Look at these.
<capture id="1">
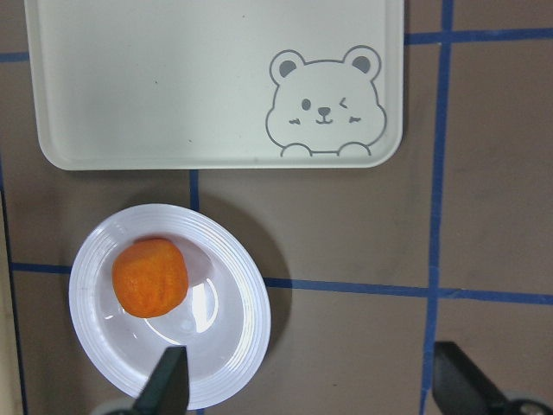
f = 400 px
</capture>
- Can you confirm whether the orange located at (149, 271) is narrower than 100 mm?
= Yes
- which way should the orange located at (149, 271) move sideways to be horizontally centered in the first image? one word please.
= right
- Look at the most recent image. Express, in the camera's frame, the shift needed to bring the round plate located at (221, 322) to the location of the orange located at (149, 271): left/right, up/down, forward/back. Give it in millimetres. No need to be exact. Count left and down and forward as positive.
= [60, -63, -55]
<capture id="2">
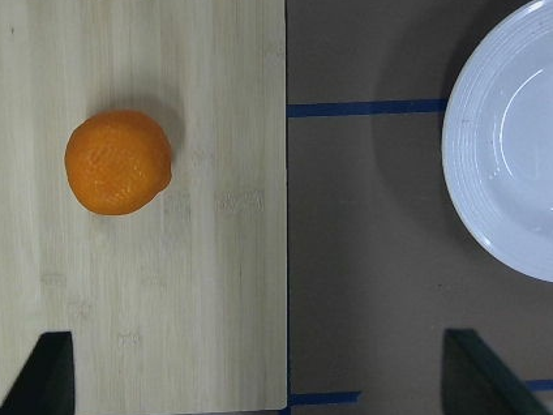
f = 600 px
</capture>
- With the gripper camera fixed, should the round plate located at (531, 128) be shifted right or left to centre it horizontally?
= left
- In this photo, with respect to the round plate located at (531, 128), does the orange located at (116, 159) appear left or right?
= left
